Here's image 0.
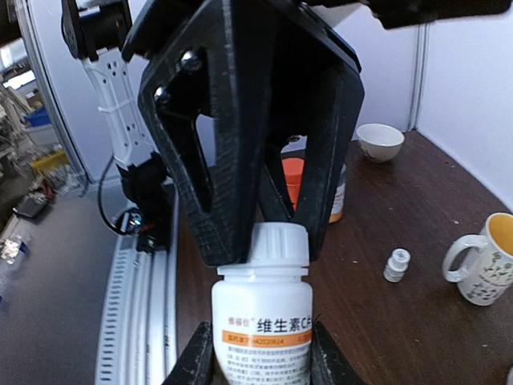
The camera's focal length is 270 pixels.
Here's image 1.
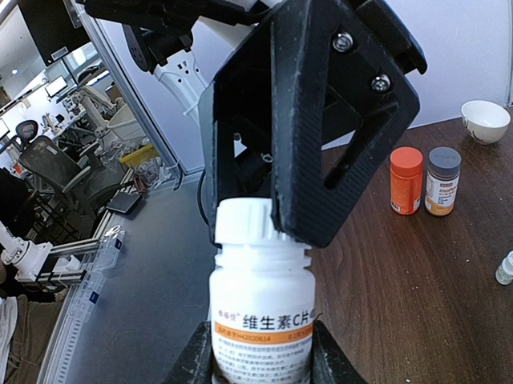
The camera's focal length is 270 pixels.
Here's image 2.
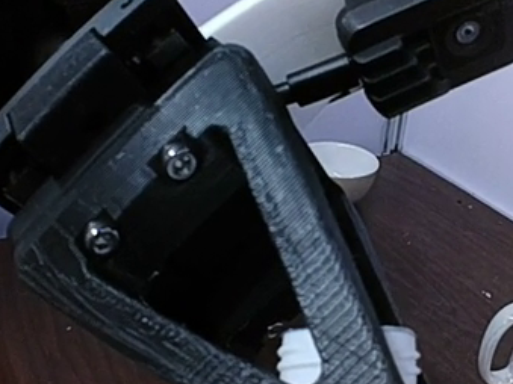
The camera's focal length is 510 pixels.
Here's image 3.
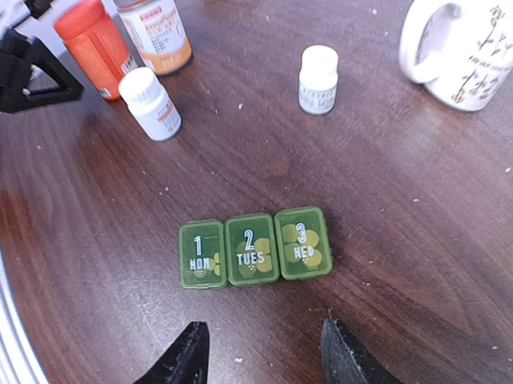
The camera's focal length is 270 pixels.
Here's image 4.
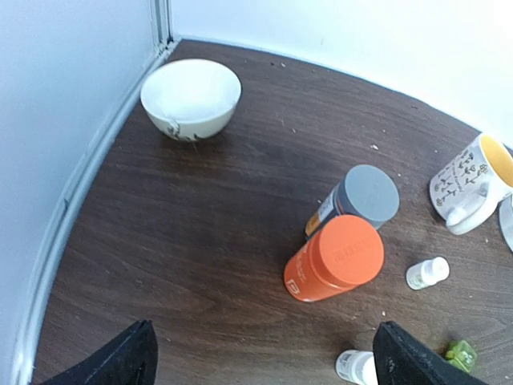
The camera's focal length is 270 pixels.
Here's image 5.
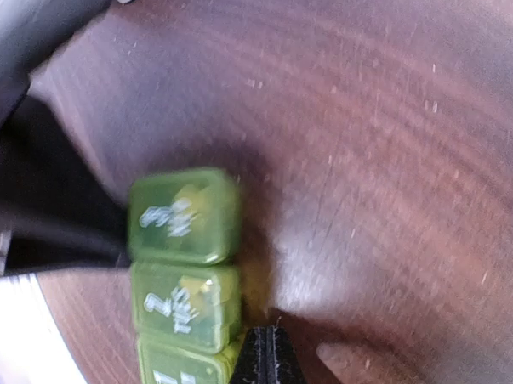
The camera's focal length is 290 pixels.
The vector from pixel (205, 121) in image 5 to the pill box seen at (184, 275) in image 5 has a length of 6.3 centimeters.
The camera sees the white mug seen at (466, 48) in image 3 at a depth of 14.8 centimeters.
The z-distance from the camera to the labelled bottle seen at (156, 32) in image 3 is 20.9 centimeters.
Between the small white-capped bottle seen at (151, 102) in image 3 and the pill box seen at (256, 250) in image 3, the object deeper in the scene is the small white-capped bottle.
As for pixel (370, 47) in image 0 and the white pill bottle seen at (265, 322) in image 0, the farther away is pixel (370, 47) in image 0.
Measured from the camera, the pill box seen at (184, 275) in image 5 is 8.4 centimeters away.
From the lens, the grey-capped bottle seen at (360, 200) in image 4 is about 19.9 centimeters away.
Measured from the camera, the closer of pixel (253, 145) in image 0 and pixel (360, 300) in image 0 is pixel (253, 145) in image 0.
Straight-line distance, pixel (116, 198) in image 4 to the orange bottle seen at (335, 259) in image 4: 24.5 centimeters.
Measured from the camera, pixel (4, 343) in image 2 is 45.1 centimeters away.
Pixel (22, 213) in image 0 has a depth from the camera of 58.1 centimeters.
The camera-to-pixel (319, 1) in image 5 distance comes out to 9.8 centimeters.
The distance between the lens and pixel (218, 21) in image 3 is 29.7 centimeters.
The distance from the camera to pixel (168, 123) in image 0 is 9.3 centimeters.
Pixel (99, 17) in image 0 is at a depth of 27.6 centimeters.
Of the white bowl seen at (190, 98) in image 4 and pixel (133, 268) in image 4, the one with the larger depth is the white bowl seen at (190, 98) in image 4.
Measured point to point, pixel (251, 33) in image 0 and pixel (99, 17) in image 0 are 36.2 centimeters apart.
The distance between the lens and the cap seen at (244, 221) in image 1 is 6.9 centimeters.
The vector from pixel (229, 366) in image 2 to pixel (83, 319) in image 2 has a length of 3.0 centimeters.
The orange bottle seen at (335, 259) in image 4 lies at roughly 17.4 centimeters from the camera.
